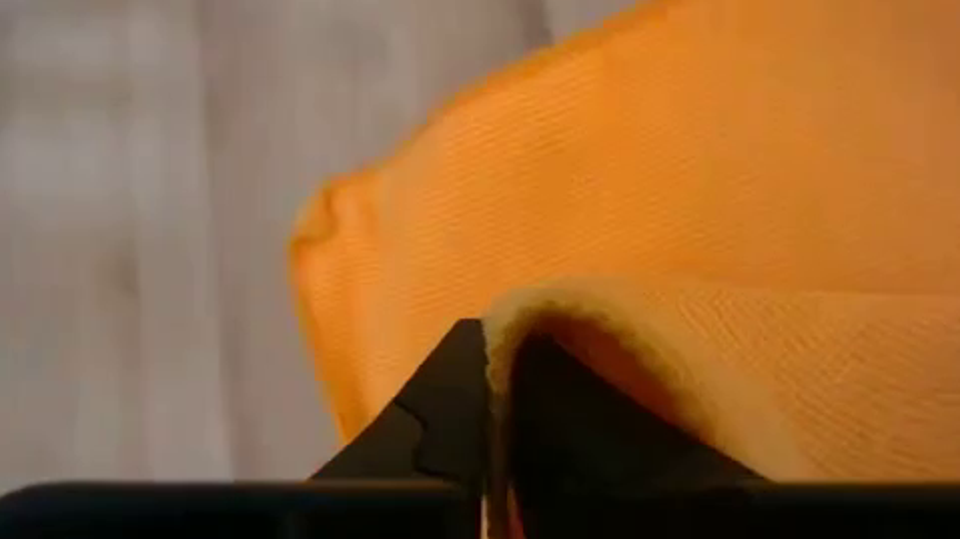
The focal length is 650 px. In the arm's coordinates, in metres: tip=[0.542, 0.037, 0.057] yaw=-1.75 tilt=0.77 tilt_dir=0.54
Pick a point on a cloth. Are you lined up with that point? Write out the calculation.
Cloth: at (752, 195)
Spot straight below the gripper: (605, 347)
Gap right in the image ≈ 0.036 m
Gap up in the image ≈ 0.030 m
Image right, in the arm's axes = (cos(yaw), sin(yaw)) = (cos(-1.75), sin(-1.75)) = (-0.178, -0.984)
Image up, in the arm's axes = (-sin(yaw), cos(yaw)) = (0.984, -0.178)
Move = gap right · image right + gap up · image up = 0.036 · (-0.178, -0.984) + 0.030 · (0.984, -0.178) = (0.023, -0.041) m
Target = tip + move = (0.542, 0.037) + (0.023, -0.041) = (0.565, -0.004) m
Distance to move = √(0.023² + (-0.041)²) = 0.047 m
Lined up (within 0.02 m)? 0.047 ≥ 0.02, so no
